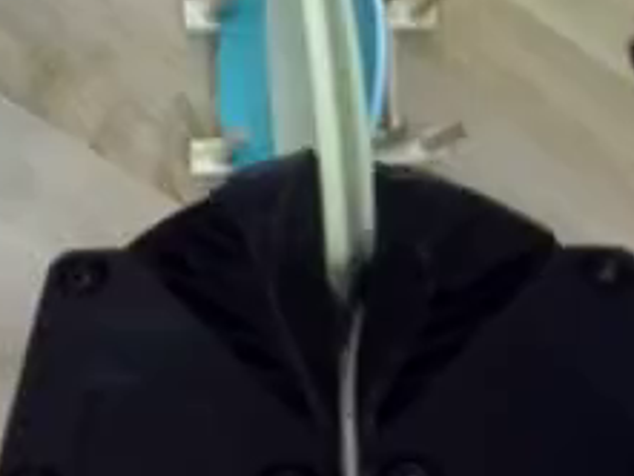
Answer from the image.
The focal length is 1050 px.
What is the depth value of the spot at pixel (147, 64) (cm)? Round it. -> 49 centimetres
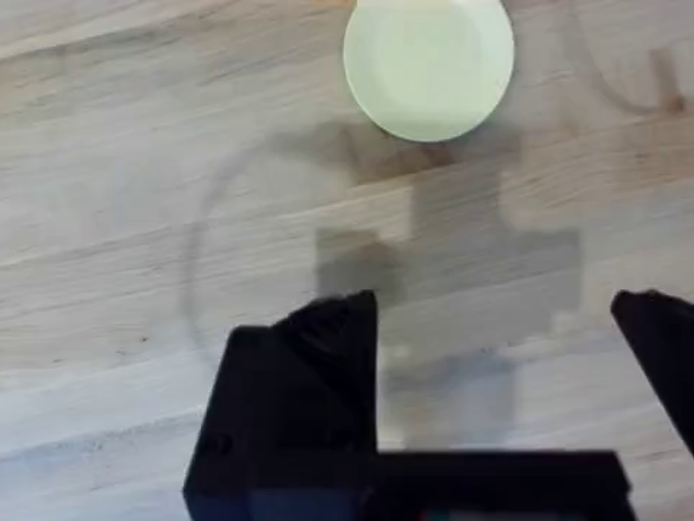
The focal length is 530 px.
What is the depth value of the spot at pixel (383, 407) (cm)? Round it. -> 39 centimetres
